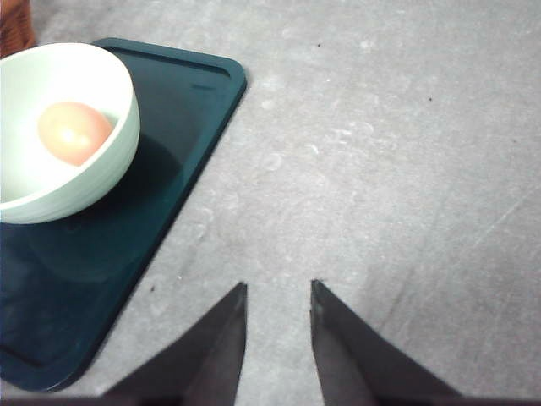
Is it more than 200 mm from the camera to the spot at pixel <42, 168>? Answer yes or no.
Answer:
Yes.
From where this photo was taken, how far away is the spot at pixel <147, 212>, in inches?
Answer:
I'd say 10.2 in.
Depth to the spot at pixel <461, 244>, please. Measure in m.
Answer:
Looks like 0.230 m.
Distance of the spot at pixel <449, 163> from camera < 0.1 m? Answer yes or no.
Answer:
No.
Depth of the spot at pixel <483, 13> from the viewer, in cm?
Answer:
I'd estimate 32.9 cm.
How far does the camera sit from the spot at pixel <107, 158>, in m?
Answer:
Approximately 0.221 m.
